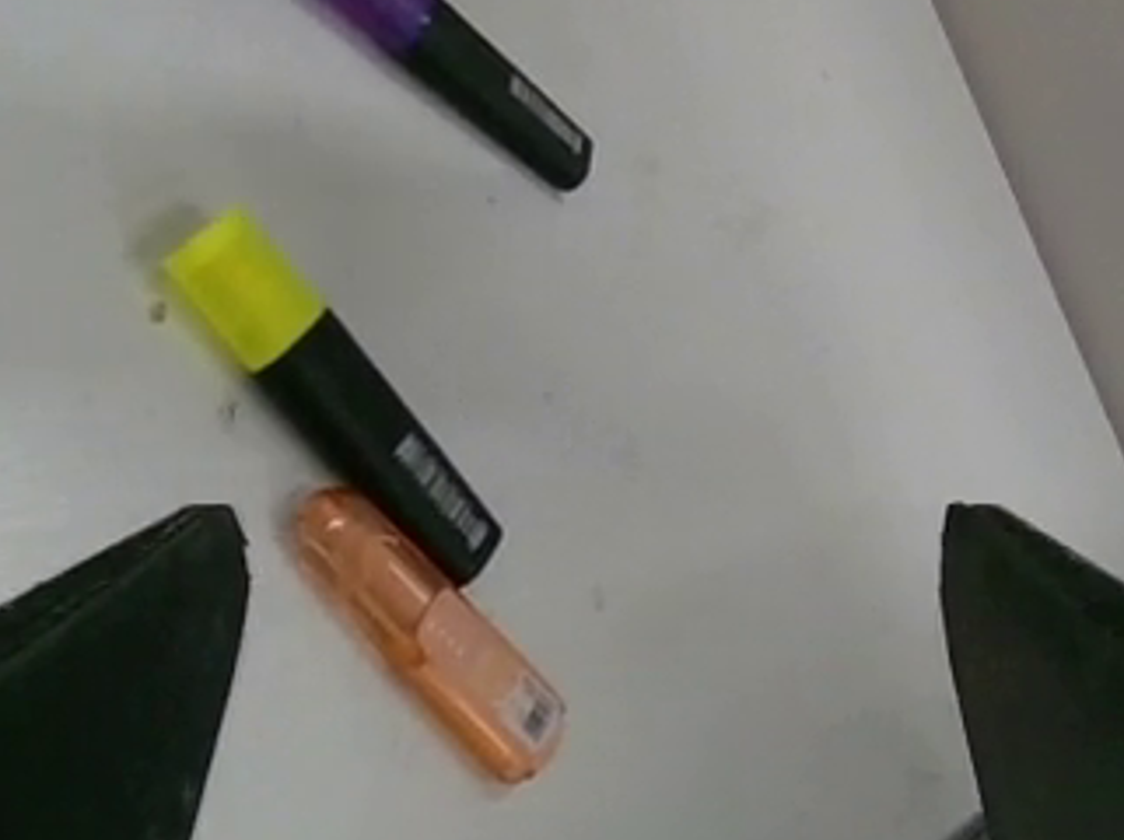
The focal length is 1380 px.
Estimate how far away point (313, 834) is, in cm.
28.6
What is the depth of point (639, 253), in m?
0.459
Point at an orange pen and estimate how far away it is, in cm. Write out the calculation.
Pixel: (435, 642)
Opposite edges: (300, 508), (550, 758)
Span in pixels = sqrt((550 - 300)^2 + (758 - 508)^2) = 354 px
True span ≈ 8.4 cm
Distance from the camera = focal length * true span / span in pixels = 1380 * 8.4 / 354 = 32.7 cm
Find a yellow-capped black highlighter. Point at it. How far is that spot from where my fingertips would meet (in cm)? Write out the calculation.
Where the fingertips would meet: pixel (582, 533), depth ≈ 14.9 cm
Yellow-capped black highlighter: pixel (232, 274), depth ≈ 30.8 cm
Forward = object depth - fingertip depth = 30.8 - 14.9 = 15.9 cm
Right of the fingertips ≈ -8.5 cm
Down from the fingertips ≈ -4.1 cm
Distance = sqrt(forward^2 + right^2 + down^2) = sqrt(15.9^2 + (-8.5)^2 + (-4.1)^2) = 18.5 cm
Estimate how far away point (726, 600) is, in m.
0.425
